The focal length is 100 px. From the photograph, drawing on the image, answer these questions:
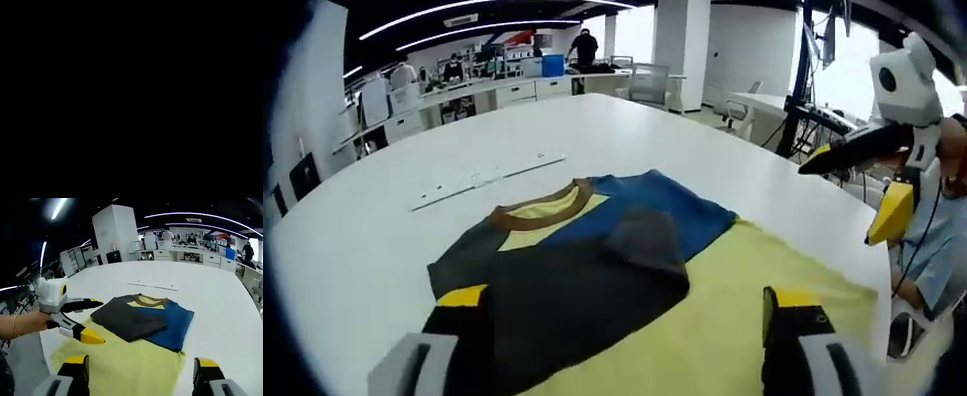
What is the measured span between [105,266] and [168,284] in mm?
1027

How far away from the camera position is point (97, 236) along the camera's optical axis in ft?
9.175

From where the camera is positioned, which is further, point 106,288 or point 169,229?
point 169,229

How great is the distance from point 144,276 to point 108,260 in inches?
96.89

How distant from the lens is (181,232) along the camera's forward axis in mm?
4619

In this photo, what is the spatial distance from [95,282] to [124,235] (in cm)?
252.1

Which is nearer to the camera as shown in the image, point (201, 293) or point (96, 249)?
point (201, 293)

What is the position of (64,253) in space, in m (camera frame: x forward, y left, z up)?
(4.914, 4.284, 2.869)

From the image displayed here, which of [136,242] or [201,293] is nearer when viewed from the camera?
[201,293]

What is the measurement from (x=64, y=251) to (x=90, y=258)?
1921mm

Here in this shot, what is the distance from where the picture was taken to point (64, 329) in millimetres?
135

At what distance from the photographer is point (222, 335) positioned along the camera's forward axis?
178 millimetres

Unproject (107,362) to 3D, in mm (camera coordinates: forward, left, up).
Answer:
(203, 62, -156)

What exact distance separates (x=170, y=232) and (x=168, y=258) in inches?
99.76

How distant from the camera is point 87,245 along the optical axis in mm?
5608

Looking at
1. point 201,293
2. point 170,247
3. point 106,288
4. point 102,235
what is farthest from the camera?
point 102,235

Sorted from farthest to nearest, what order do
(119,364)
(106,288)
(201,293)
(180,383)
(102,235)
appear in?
(102,235) → (106,288) → (201,293) → (119,364) → (180,383)

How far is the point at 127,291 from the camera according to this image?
0.510 meters

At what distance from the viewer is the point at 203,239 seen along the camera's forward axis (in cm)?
379.8

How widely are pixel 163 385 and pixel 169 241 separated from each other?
2613 mm

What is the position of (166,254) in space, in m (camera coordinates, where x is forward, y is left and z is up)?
(2.099, -0.789, 1.013)

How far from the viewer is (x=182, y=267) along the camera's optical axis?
27.48 inches

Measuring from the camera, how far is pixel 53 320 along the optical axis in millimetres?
147
